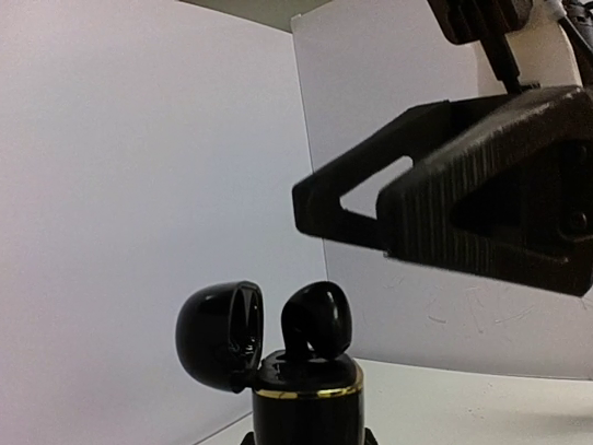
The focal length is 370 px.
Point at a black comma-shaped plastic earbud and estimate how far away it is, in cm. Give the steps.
Position in the image: (315, 317)
Endpoints: (315, 283), (317, 356)
Apparent size = sqrt((317 - 315)^2 + (356 - 283)^2) = 73 px
Physical size: about 1.7 cm
Distance from the camera = focal length * physical size / apparent size = 370 * 1.7 / 73 = 8.6 cm
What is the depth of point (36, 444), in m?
0.421
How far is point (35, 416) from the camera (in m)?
0.428
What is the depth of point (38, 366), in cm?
44.4
